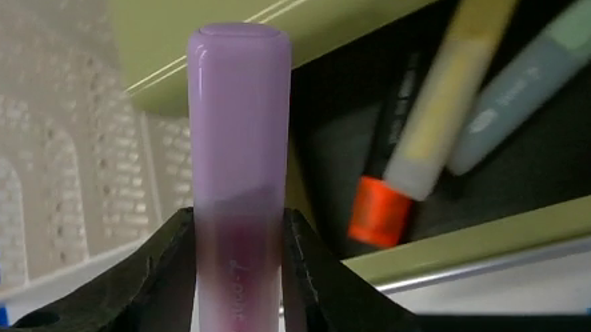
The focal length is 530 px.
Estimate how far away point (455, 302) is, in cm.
32.7
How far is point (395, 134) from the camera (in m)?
0.28
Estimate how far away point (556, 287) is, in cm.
29.9
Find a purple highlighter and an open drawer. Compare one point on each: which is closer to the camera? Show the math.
Purple highlighter: pixel (236, 172), depth ≈ 12.4 cm
Open drawer: pixel (567, 134), depth ≈ 24.6 cm
Depths: 12.4 < 24.6
Closer to the camera: purple highlighter
